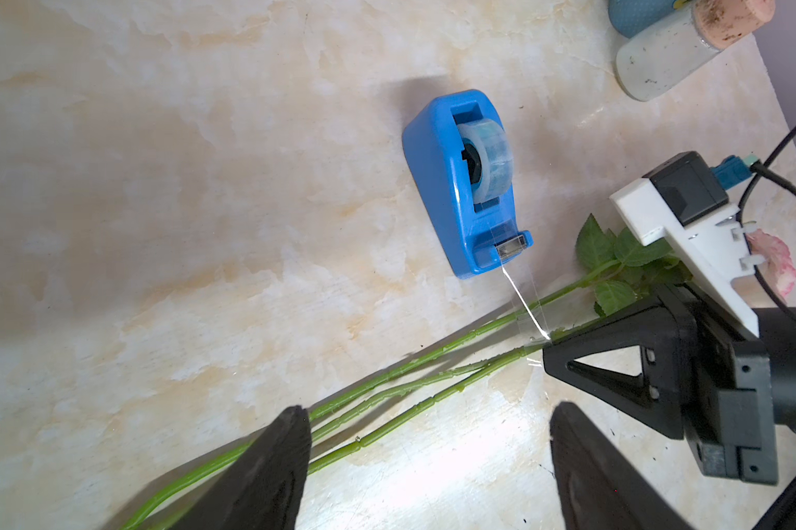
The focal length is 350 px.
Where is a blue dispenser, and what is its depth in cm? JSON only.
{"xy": [483, 238], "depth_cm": 24.4}
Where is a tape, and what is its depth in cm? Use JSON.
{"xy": [483, 132], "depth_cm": 22.2}
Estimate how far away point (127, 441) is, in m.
0.18
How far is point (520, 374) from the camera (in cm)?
26.7
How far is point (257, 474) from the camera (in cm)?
6.9
